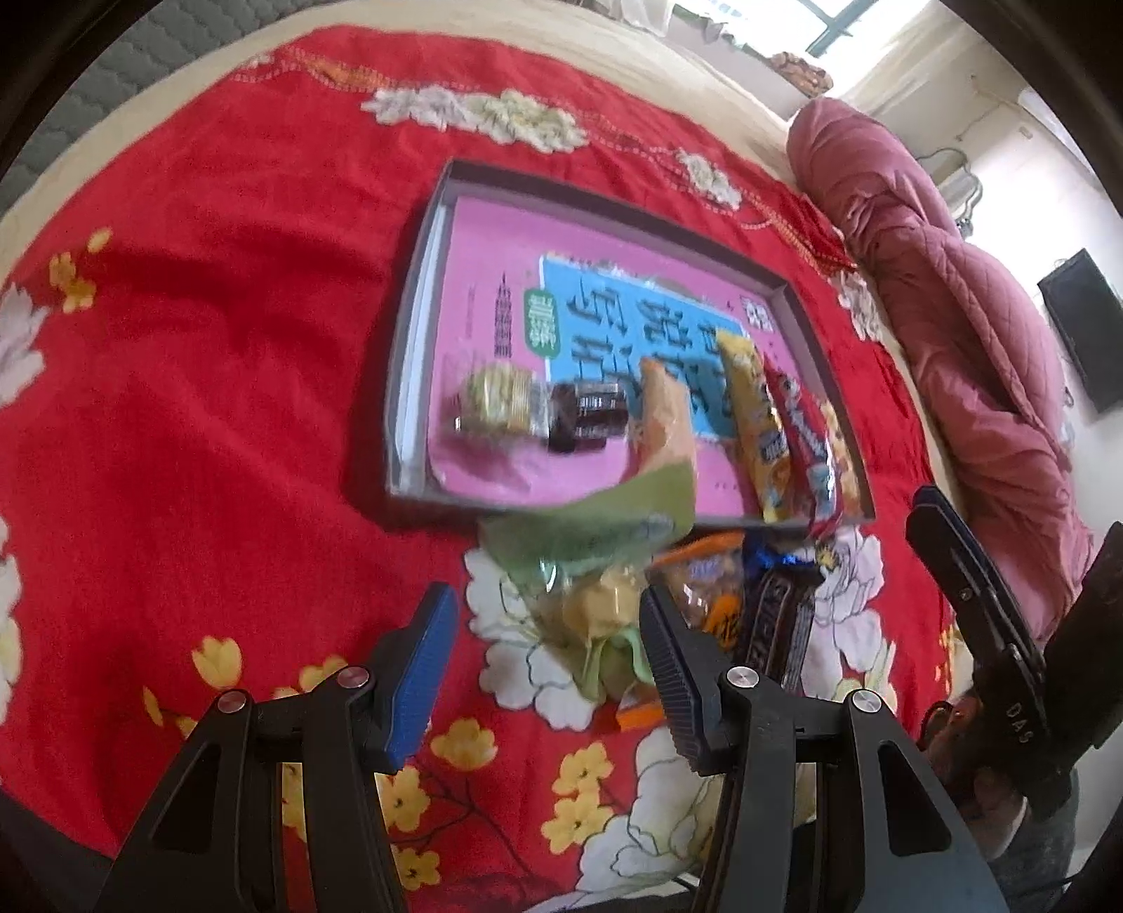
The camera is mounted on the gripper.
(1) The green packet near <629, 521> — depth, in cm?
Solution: Maybe 15.6 centimeters.
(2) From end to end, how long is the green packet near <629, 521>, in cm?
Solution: I'd put the green packet near <629, 521> at 7.9 centimeters.
